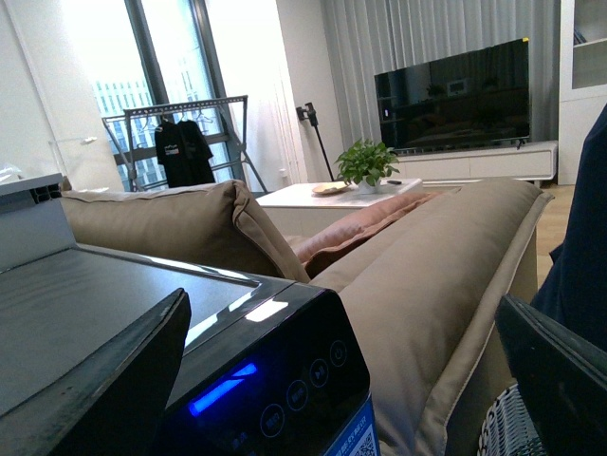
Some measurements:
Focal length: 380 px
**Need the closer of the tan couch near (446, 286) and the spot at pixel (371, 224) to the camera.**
the tan couch near (446, 286)

